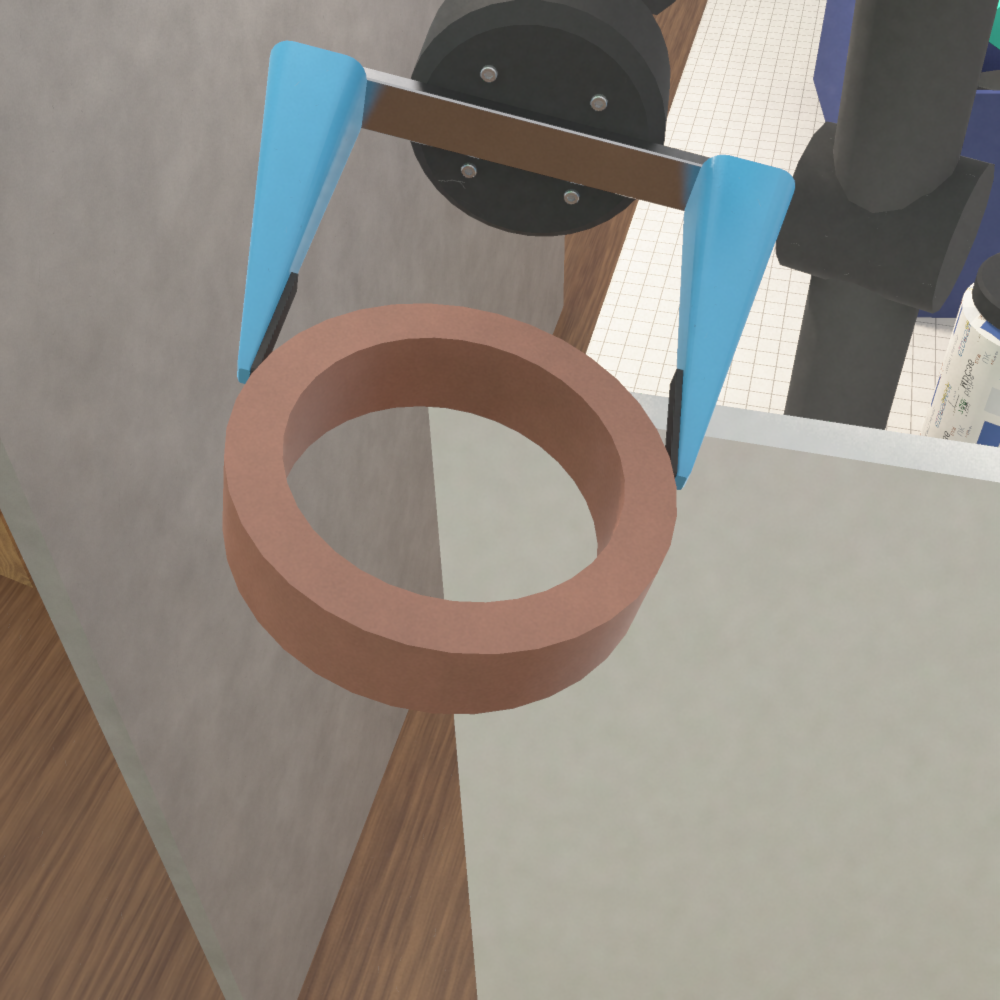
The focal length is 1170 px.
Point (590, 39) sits 33.8 cm from the camera.
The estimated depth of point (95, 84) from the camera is 60.4 cm.
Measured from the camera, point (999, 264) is 64.9 cm away.
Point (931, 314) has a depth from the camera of 84.3 cm.
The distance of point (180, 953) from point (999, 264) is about 106.8 cm.
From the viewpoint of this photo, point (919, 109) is 49.8 cm away.
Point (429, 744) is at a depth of 143.9 cm.
